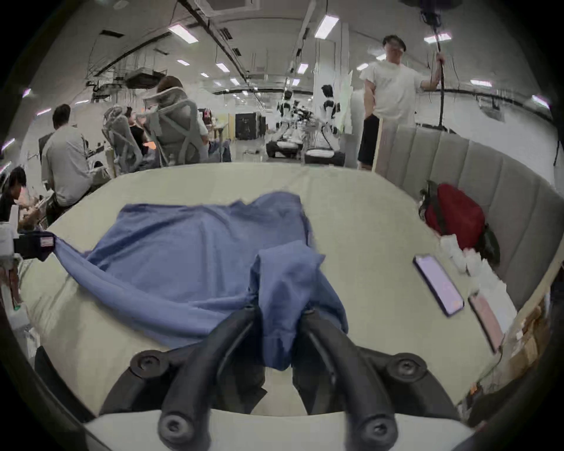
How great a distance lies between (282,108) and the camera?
287.8 centimetres

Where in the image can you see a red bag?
(453,213)

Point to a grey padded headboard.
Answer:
(476, 171)

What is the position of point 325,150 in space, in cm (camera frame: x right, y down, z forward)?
(75.9, -131.8, 266.0)

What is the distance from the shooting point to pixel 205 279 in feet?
0.800

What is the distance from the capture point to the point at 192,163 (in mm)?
1106

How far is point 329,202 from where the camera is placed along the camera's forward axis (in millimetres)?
516

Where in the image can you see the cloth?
[284,292]

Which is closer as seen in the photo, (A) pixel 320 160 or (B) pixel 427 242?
(B) pixel 427 242

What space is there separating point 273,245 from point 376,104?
4.728 ft

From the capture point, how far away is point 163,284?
22.2cm

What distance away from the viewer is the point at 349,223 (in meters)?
0.418

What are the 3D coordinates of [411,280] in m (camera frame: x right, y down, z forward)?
(0.259, 0.110, 0.256)

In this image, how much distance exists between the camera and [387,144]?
797mm

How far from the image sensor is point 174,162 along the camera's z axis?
3.269 feet

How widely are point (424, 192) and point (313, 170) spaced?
1.860ft

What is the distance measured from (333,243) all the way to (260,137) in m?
6.624

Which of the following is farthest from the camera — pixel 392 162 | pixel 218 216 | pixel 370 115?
pixel 370 115

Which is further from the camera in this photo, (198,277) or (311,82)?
(311,82)

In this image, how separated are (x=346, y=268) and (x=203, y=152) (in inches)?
49.36
